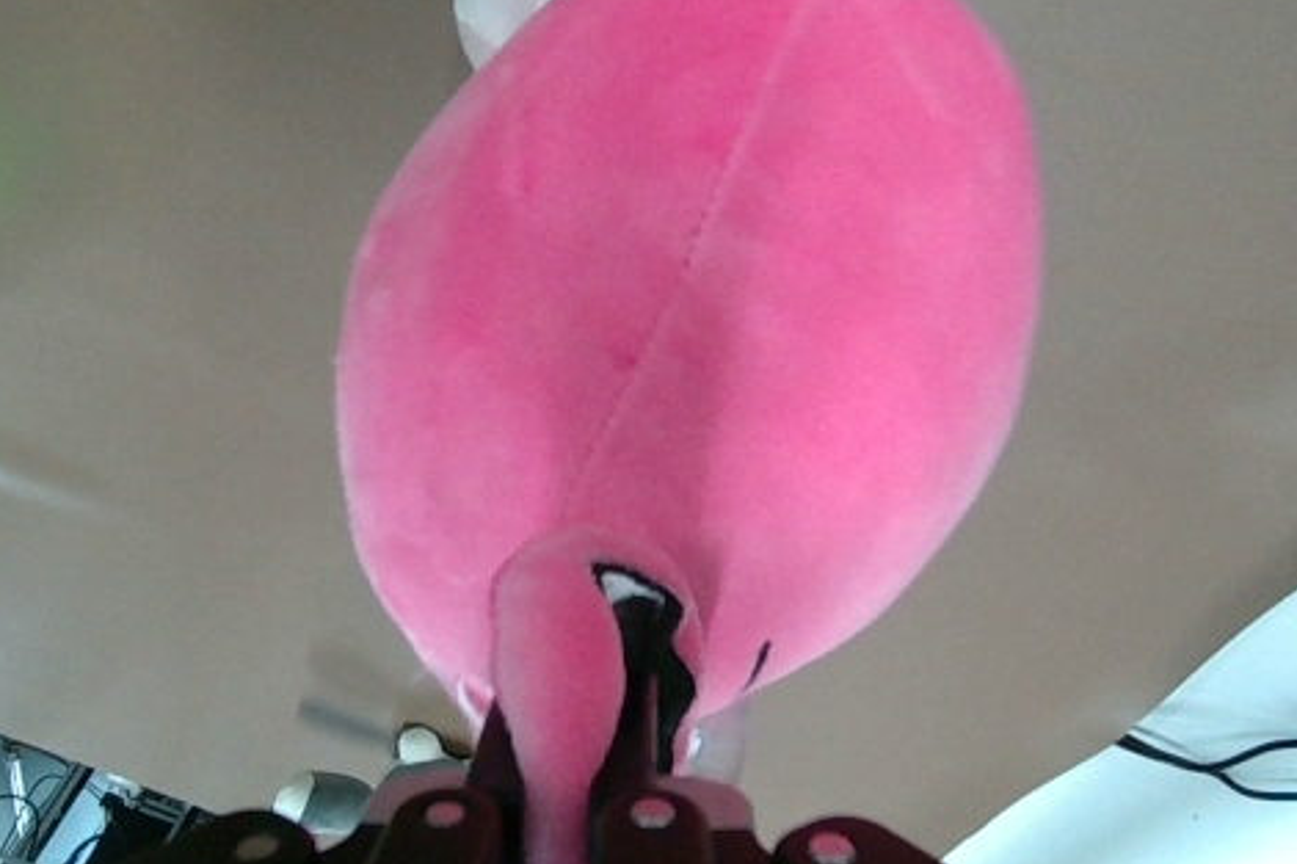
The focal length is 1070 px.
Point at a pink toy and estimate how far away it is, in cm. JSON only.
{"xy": [694, 296], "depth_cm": 17.5}
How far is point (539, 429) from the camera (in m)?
0.17
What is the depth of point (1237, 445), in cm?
61.8
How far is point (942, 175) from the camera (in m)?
0.19
